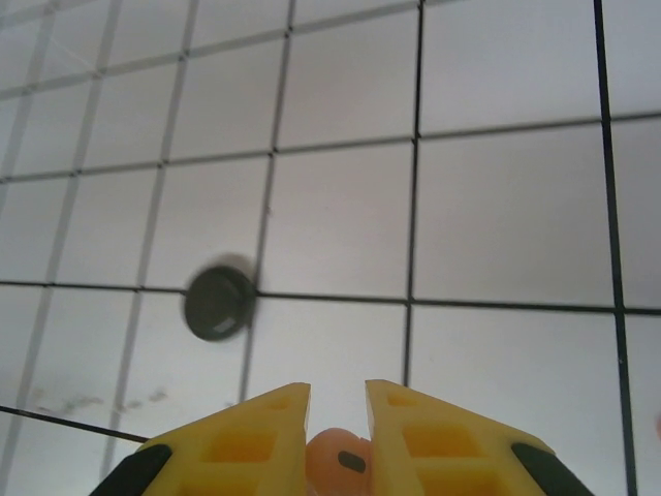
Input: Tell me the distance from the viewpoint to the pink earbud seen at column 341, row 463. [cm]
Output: The pink earbud seen at column 341, row 463 sits about 8.1 cm away.
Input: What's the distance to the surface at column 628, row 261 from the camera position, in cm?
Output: 19.5 cm.
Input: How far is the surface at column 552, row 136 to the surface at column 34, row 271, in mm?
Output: roughly 405 mm
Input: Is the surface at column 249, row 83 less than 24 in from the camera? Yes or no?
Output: Yes.
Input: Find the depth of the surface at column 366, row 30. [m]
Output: It's roughly 0.283 m from the lens.
